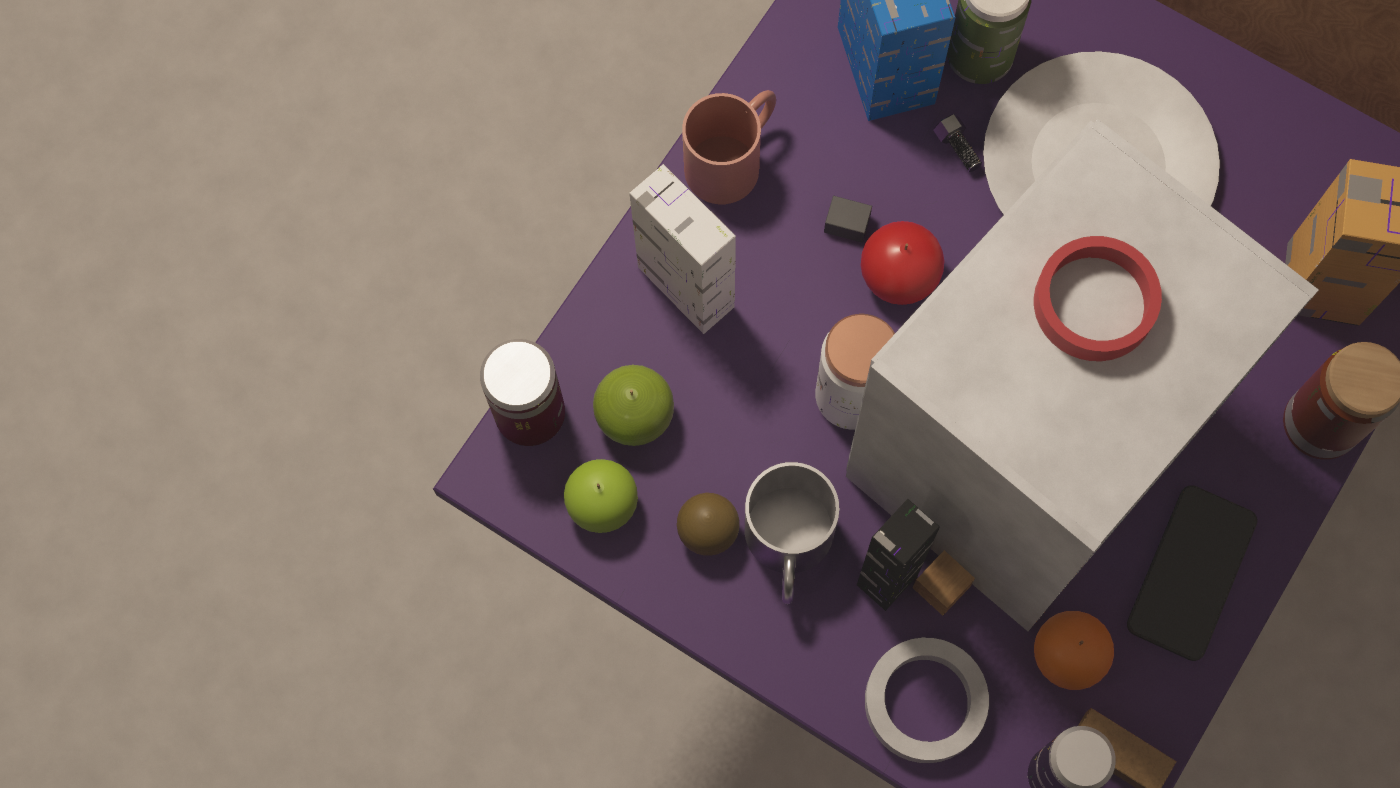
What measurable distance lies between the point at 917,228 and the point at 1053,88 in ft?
0.738

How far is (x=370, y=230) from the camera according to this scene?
2790 mm

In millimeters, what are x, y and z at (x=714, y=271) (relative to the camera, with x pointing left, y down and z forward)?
(-13, -107, 1715)

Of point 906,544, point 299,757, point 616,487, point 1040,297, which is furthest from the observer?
point 299,757

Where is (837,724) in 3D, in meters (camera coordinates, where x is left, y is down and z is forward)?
(-0.122, 0.293, 1.737)

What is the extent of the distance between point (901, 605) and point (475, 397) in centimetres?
108.4

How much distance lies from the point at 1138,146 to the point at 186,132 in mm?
1509

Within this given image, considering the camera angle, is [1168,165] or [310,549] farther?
[310,549]

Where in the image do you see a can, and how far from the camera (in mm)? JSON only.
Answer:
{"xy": [523, 392], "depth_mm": 1703}

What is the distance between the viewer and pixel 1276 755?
2557 millimetres

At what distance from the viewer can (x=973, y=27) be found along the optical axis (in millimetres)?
1817

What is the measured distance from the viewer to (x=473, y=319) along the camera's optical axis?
2749mm

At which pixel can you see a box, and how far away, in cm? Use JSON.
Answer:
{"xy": [1131, 753], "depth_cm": 170.1}

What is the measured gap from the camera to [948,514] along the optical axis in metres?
1.652

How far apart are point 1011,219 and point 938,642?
1.356 ft

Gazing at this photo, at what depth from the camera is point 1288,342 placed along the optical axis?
1.837 metres

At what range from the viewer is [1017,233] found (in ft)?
4.992

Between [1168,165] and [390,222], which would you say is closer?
[1168,165]

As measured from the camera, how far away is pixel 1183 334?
58.88 inches
